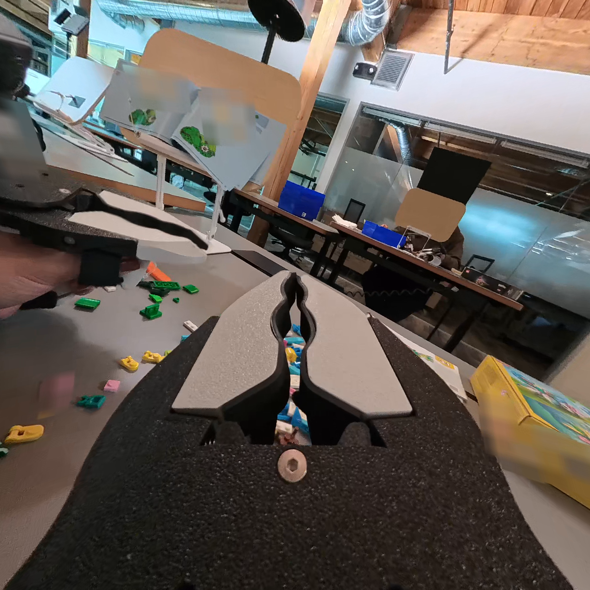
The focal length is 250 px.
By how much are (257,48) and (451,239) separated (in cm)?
430.5

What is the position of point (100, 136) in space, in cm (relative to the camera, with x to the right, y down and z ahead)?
(-241.1, -196.5, 307.1)

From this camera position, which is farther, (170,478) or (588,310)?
(588,310)

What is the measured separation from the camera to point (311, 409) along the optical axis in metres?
0.07

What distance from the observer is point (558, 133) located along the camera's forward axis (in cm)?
269.1

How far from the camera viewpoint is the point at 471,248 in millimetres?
3253

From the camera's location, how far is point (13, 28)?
0.436 ft

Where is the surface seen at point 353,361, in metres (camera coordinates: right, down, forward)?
(0.018, 0.021, 0.077)

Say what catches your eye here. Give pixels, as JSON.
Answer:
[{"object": "open instruction booklet", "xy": [198, 127]}]

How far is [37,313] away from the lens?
22.1 centimetres

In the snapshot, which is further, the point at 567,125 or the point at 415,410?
the point at 567,125

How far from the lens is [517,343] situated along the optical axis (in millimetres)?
3240

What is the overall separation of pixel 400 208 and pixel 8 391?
1.75 meters

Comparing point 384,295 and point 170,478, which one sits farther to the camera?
point 384,295

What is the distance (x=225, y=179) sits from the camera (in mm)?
460

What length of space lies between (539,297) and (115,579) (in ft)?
13.93

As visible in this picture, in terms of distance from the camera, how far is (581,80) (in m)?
2.55

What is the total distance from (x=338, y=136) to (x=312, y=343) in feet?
14.61
